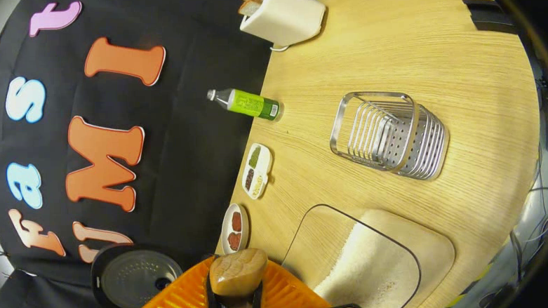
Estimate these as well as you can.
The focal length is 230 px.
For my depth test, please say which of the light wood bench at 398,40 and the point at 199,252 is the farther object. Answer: point at 199,252
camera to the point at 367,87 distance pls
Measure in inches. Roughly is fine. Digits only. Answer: 14
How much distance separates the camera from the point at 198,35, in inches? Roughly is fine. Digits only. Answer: 27
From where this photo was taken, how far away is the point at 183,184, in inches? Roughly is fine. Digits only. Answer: 32
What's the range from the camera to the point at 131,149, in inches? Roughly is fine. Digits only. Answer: 28
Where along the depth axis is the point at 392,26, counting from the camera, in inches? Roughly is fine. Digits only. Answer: 11
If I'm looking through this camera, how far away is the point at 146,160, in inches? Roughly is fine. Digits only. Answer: 29
